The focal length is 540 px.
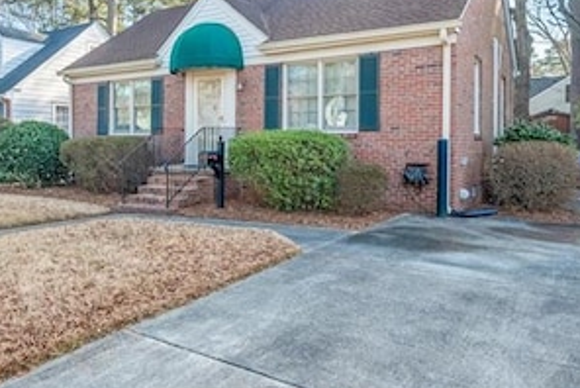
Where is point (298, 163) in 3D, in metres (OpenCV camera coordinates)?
(0.10, -0.57, 9.53)

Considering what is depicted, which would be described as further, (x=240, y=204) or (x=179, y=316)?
(x=240, y=204)

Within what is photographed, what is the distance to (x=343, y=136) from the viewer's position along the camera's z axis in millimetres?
10781

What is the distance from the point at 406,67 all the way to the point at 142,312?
7.47 metres

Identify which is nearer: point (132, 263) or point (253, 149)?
point (132, 263)

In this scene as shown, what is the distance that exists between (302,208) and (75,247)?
4.64 meters

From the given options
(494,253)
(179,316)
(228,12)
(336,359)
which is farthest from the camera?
(228,12)

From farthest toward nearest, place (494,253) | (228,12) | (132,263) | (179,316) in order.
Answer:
(228,12)
(494,253)
(132,263)
(179,316)

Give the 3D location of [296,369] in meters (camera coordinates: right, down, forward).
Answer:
(0.01, 1.09, 3.59)

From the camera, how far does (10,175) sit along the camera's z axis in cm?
1489

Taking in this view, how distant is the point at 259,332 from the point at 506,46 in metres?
14.6

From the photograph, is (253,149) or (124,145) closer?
(253,149)

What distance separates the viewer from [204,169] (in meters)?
11.8

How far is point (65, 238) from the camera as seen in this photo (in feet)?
22.3

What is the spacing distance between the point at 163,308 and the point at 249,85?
317 inches

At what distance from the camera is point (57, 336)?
12.4 feet

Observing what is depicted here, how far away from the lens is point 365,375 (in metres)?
3.57

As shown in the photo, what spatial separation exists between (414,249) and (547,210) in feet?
16.6

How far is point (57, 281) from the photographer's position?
16.0 feet

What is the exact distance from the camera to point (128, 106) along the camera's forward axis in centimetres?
1385

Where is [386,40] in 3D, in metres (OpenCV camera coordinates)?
(1.77, -2.94, 10.27)

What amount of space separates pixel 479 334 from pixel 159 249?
3.47 meters

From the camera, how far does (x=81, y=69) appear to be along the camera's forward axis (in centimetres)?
1443
